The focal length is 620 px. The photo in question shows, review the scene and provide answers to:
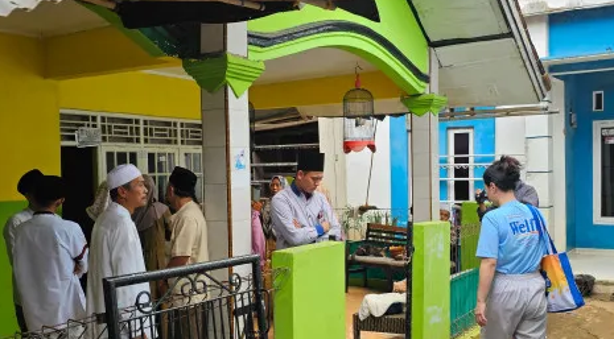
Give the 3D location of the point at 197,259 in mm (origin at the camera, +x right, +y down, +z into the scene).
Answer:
(-845, 698, 4811)

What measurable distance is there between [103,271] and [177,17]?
65.7 inches

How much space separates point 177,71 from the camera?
8228mm

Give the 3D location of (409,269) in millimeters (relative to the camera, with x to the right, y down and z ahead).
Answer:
(982, 956, 5796)

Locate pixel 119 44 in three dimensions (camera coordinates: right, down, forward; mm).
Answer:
(-1753, -1172, 5964)

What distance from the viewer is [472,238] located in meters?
7.90

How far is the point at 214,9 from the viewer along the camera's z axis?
3.49 meters

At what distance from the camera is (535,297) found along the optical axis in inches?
176

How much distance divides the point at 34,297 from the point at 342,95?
5310 mm

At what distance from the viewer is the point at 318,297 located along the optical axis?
424 cm

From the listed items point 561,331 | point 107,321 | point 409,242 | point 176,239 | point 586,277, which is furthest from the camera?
point 586,277

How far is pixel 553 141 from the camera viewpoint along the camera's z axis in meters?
12.1

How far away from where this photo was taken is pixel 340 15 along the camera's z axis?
18.0 feet

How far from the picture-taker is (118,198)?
4215 millimetres

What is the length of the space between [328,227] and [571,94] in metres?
8.49

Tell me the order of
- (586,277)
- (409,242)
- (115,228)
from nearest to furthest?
(115,228) < (409,242) < (586,277)

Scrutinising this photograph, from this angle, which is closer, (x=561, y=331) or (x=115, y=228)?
(x=115, y=228)

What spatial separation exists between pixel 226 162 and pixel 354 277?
6965mm

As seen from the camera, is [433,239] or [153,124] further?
[153,124]

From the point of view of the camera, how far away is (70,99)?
7.18 metres

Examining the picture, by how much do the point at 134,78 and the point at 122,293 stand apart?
461 cm

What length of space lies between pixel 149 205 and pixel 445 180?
8369 mm

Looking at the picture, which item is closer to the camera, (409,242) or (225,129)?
(225,129)
